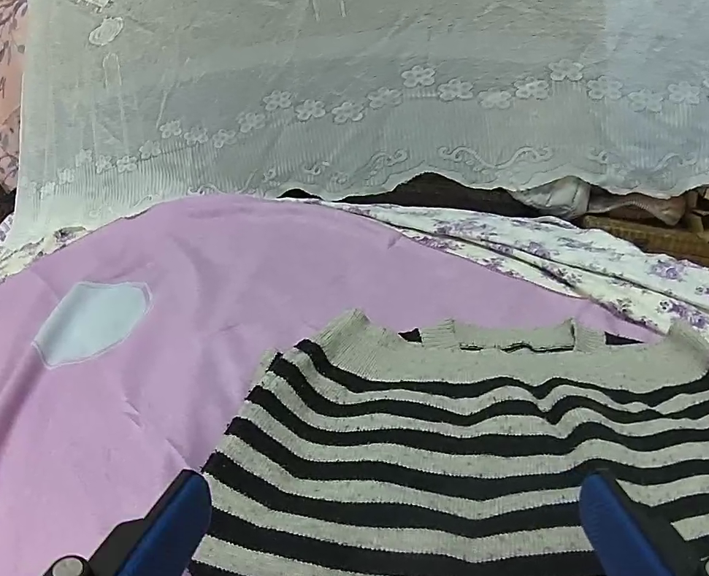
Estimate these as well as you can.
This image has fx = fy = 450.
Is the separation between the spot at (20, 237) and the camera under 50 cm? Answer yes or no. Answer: no
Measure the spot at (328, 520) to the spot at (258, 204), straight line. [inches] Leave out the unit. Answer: 21
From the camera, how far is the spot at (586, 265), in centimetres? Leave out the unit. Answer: 45
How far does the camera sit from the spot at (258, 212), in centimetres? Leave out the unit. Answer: 63
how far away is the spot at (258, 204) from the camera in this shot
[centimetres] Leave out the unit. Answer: 65
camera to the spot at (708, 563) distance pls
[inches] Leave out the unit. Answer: 2
